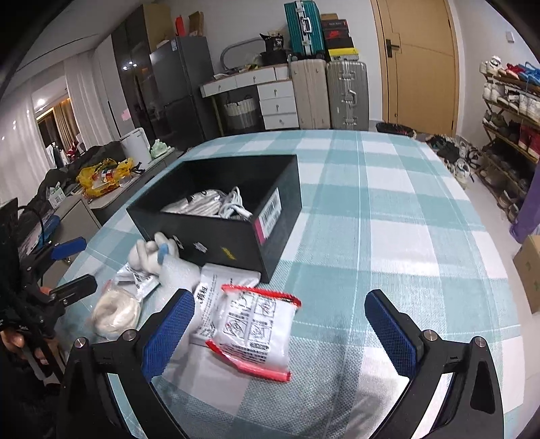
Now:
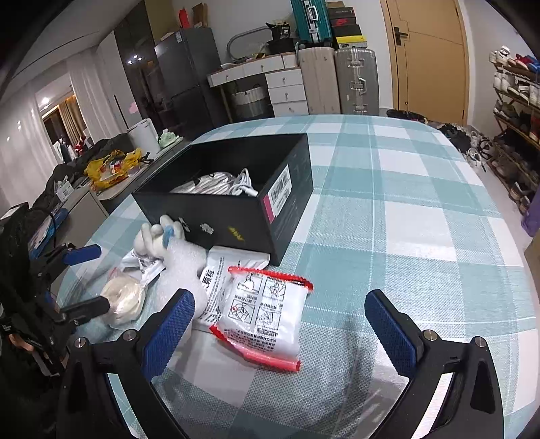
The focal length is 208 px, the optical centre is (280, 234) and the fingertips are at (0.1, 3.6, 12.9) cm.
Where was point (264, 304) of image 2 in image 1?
[256, 320]
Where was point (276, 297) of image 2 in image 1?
[267, 313]
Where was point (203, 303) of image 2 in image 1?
[197, 318]
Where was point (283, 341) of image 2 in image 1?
[274, 354]
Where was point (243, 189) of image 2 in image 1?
[234, 209]
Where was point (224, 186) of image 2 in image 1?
[216, 203]
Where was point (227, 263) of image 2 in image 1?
[220, 281]
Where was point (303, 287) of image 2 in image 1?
[292, 304]
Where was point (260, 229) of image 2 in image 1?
[251, 249]
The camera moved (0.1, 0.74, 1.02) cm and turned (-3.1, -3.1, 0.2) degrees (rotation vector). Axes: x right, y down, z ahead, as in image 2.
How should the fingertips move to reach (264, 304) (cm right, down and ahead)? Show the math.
In image 1: (256, 320)
Lens distortion: small
With the camera's turn undone = (256, 320) rotated by (3.1, 3.1, -0.2) degrees = (268, 307)
Parallax in x = 268 - 264 = 4 px, too small to triangulate
Depth by eye ≈ 12.5 cm
Right of the camera ≈ -1.0 cm
Down from the camera ≈ 4.4 cm
From the fingertips = (right, down, depth) - fingertips = (-1.0, 4.4, 12.5) - (0.1, 3.6, 12.9) = (-1.1, 0.8, -0.4) cm
Would the fingertips close on that exact spot? yes
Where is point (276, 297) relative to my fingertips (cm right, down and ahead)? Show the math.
In image 1: (267, 313)
Lens distortion: small
With the camera's turn undone = (267, 313) rotated by (3.1, 3.1, -0.2) degrees = (279, 300)
Parallax in x = 279 - 276 = 3 px, too small to triangulate
Depth by eye ≈ 12.9 cm
Right of the camera = (x - centre x) × depth / focal length = (276 - 280) × 12.9 / 208 = -0.2 cm
Down from the camera = (y - centre y) × depth / focal length = (297 - 234) × 12.9 / 208 = 3.9 cm
From the fingertips = (right, down, depth) - fingertips = (-0.2, 3.9, 12.9) - (0.1, 3.6, 12.9) = (-0.3, 0.3, 0.0) cm
Would the fingertips close on that exact spot? yes
